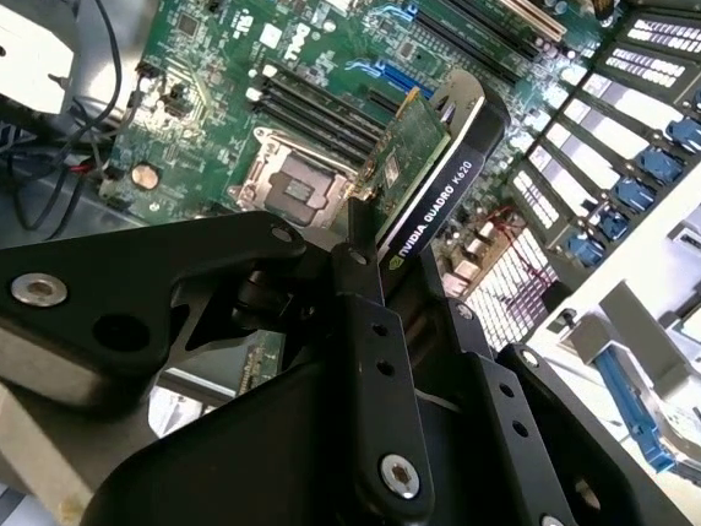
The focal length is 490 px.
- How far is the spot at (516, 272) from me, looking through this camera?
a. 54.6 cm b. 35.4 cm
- b. 35.4 cm
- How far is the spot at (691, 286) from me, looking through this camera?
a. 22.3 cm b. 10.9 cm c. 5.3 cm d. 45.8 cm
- d. 45.8 cm
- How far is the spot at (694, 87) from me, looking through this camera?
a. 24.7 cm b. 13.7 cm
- a. 24.7 cm
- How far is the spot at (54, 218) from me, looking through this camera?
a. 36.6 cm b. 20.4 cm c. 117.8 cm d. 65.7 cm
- a. 36.6 cm
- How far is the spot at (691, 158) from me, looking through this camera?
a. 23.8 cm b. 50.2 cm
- a. 23.8 cm
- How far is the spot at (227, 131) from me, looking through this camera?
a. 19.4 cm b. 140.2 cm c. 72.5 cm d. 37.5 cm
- d. 37.5 cm
